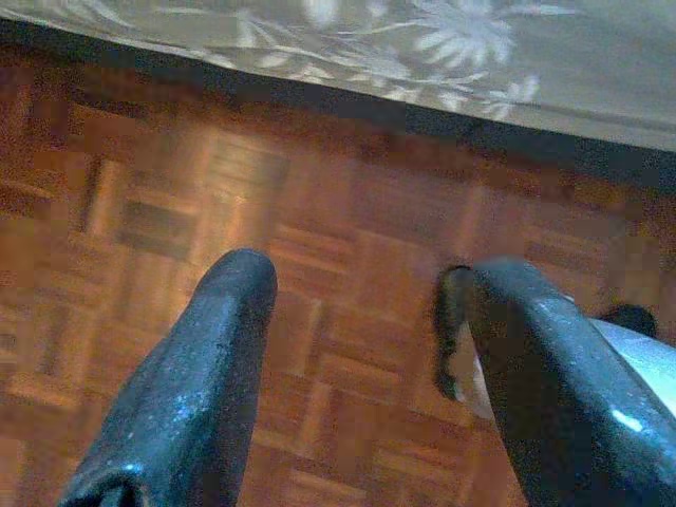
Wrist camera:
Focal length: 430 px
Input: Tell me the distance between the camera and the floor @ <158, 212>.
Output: 67.9 centimetres
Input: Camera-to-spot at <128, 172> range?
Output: 67.9 centimetres
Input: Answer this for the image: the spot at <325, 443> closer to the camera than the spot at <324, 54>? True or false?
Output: false
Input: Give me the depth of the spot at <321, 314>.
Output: 67.2 centimetres
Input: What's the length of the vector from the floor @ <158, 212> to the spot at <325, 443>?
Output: 45.6 centimetres
